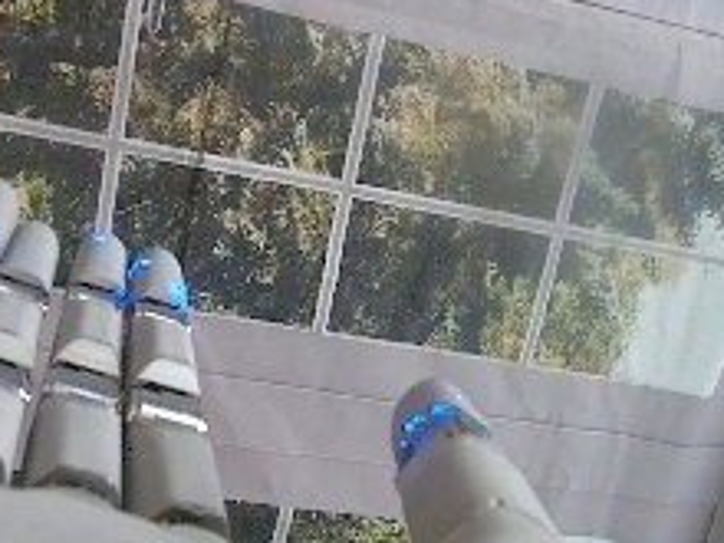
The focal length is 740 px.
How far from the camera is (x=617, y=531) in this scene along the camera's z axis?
78.0 cm

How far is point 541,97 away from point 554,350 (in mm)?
206

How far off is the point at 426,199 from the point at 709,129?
0.829ft

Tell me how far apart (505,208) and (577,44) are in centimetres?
13.3

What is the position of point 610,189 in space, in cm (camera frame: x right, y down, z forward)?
(20.1, -6.3, 71.1)

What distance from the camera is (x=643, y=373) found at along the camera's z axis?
75.6cm

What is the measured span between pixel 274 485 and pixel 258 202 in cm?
23.2

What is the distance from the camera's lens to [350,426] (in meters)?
0.664

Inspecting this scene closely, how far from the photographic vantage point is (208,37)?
22.53 inches

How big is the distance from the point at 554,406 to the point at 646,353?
0.311 feet

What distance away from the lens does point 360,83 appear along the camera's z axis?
621 mm

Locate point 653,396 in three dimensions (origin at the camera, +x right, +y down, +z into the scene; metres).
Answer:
(0.256, 0.110, 0.764)

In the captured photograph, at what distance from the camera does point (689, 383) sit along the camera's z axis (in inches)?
30.45

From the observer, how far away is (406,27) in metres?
0.627

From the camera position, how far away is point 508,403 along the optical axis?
28.16 inches

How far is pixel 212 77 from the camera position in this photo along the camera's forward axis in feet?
1.894

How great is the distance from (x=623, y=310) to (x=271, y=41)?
389mm

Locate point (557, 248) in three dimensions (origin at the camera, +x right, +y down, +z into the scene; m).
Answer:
(0.159, -0.016, 0.705)
